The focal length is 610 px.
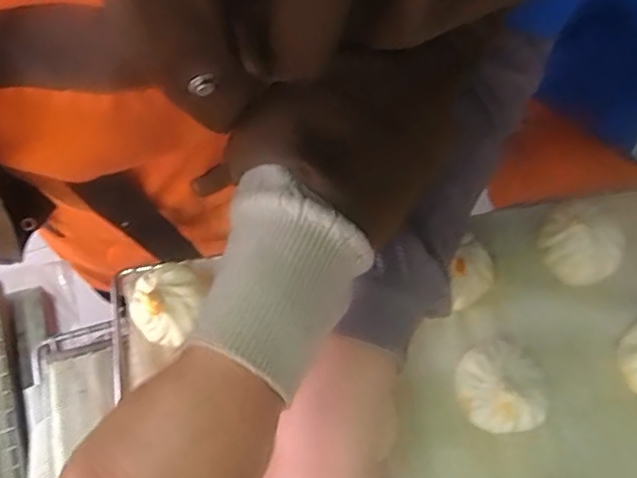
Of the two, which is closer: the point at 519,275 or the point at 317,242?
the point at 317,242

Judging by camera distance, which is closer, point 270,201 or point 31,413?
point 270,201

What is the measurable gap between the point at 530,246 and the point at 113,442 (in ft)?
1.084

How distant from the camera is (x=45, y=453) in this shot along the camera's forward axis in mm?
415

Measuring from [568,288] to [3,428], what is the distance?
413 mm

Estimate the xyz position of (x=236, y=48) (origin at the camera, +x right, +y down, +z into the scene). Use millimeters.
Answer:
(-28, -64, 206)

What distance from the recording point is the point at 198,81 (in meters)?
0.216

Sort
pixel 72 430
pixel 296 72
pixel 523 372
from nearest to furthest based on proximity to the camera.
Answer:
pixel 296 72 → pixel 523 372 → pixel 72 430

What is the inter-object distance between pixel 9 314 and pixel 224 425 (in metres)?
0.381

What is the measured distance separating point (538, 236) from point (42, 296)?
40.0 centimetres

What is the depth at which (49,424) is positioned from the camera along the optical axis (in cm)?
42.0

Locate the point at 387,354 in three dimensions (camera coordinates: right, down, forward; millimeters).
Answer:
(34, 58, 306)

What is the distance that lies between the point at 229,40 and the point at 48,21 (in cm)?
7.4

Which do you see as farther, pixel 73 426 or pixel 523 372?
pixel 73 426

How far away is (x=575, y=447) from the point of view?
1.256 feet

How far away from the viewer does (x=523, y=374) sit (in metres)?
0.372

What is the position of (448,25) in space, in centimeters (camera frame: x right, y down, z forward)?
(4.6, -7.6, 22.6)

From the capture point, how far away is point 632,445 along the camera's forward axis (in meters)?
0.382

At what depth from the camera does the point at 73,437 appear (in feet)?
1.337

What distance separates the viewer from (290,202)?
222mm

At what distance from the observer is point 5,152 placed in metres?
0.268

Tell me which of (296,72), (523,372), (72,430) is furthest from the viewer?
(72,430)

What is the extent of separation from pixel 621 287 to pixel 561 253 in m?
0.051
